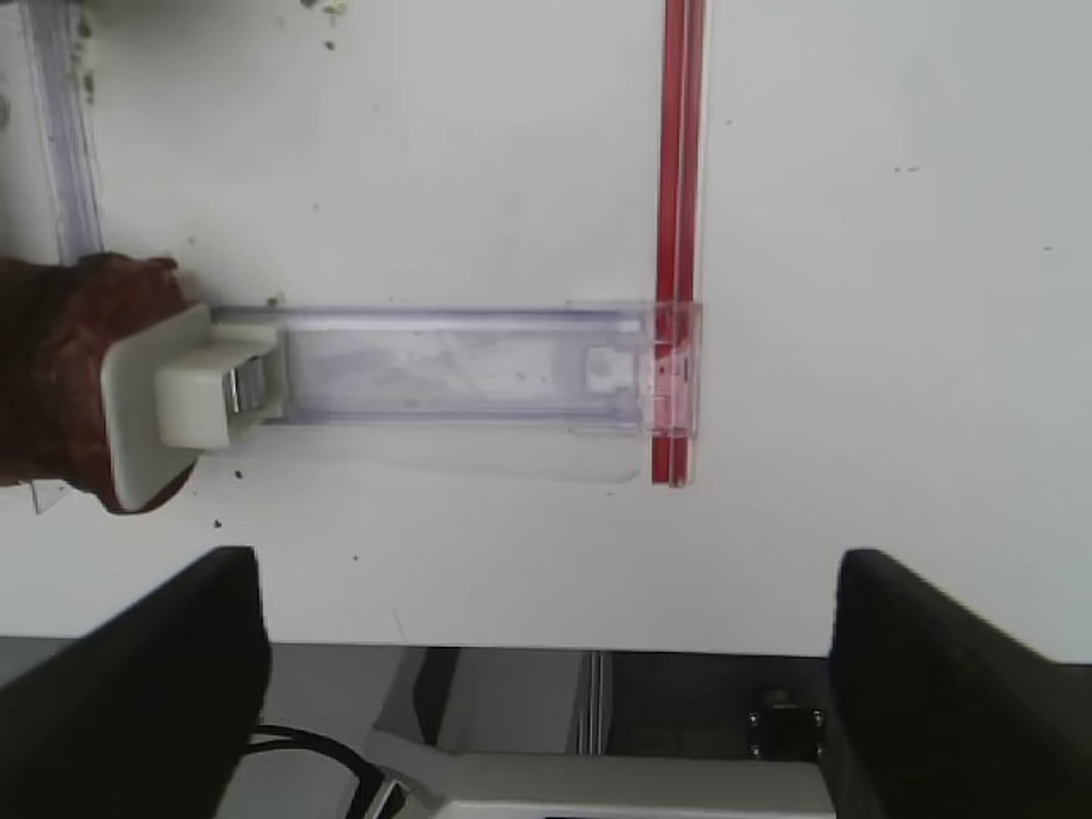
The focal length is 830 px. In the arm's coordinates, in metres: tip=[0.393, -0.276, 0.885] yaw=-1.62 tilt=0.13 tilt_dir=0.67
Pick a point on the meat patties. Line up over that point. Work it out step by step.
Meat patties: at (60, 376)
Where the gripper would land: (585, 381)
Gap right in the image ≈ -0.111 m
Gap up in the image ≈ 0.016 m
Image right, in the arm's axes = (cos(yaw), sin(yaw)) = (cos(-1.62), sin(-1.62)) = (-0.049, -0.999)
Image up, in the arm's axes = (-sin(yaw), cos(yaw)) = (0.999, -0.049)
Move = gap right × image right + gap up × image up = -0.111 × (-0.049, -0.999) + 0.016 × (0.999, -0.049) = (0.021, 0.110) m
Target = tip + move = (0.393, -0.276) + (0.021, 0.110) = (0.414, -0.166) m
Distance to move = √(0.021² + 0.110²) = 0.112 m
Lined up before moving (within 0.02 m)? 0.112 ≥ 0.02, so no
